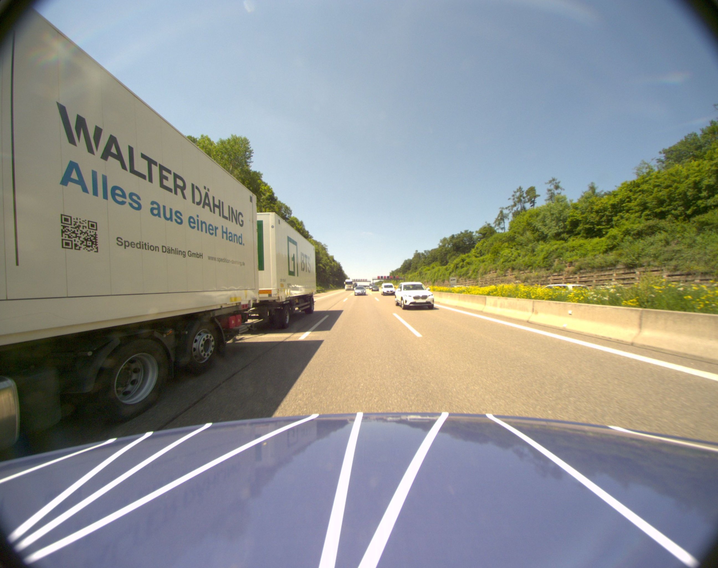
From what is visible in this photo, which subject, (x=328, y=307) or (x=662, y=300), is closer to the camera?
(x=662, y=300)

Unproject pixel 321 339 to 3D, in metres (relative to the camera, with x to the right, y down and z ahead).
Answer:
(-1.21, 1.65, 7.84)

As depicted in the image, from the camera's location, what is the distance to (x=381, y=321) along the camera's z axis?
11.3 meters

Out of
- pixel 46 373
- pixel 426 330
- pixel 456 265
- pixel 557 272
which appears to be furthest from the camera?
pixel 456 265

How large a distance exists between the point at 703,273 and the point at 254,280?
35.6m

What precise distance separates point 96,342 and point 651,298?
10.2 m

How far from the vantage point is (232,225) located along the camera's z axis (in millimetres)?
5521

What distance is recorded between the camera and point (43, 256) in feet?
7.28

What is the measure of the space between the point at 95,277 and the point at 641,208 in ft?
158

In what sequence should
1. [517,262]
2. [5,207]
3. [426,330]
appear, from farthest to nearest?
[517,262] → [426,330] → [5,207]

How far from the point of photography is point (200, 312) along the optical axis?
4335 millimetres

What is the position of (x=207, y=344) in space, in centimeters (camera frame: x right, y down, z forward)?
(-273, 103, 451)

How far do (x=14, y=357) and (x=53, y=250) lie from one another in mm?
933

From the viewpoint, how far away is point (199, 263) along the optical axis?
435 cm

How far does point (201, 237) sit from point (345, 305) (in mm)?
16475

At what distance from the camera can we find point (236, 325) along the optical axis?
5637mm

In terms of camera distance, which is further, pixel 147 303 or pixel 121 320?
pixel 147 303

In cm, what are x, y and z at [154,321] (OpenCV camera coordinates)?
(-275, 46, 337)

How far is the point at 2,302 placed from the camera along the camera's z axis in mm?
1963

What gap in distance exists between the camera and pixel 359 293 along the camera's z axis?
126ft

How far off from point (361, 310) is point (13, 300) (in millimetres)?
14519

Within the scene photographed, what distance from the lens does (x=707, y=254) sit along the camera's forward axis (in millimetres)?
21582

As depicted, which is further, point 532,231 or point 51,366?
point 532,231
